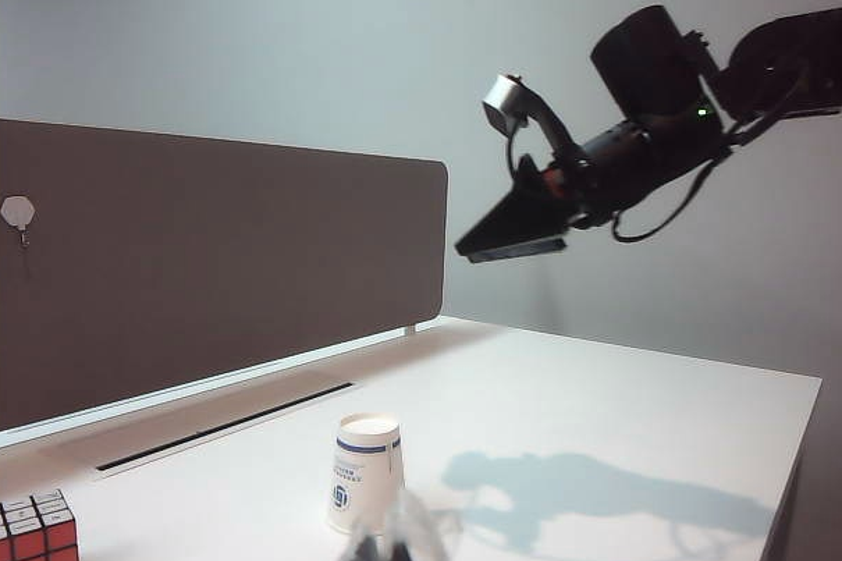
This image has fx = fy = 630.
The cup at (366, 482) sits 52.7 centimetres from the camera.
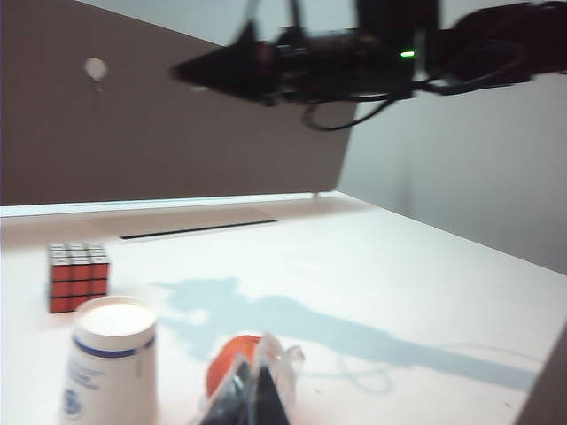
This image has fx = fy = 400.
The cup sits 27.2 centimetres from the camera.
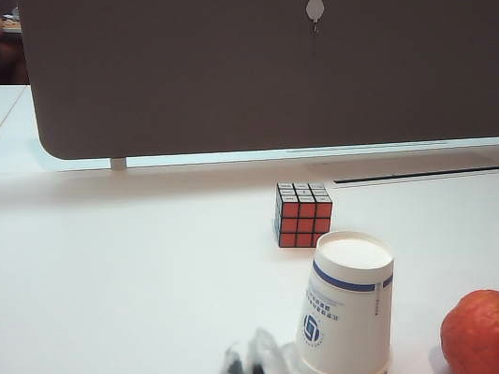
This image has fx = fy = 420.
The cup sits 28.3 centimetres from the camera.
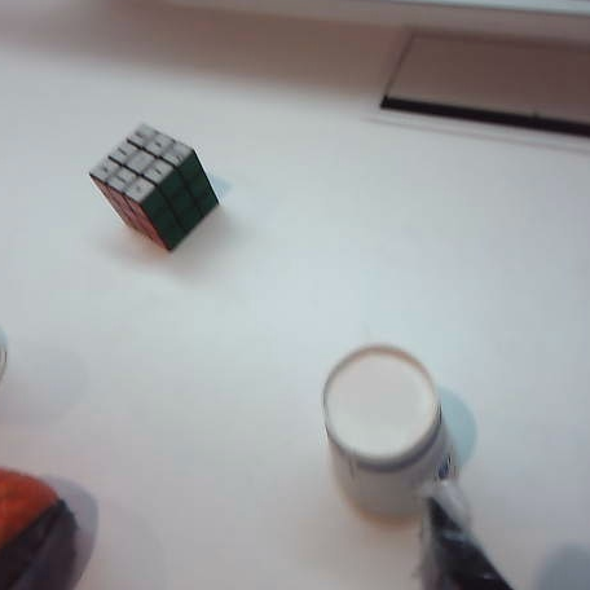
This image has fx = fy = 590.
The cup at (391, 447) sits 26.6 centimetres from the camera.
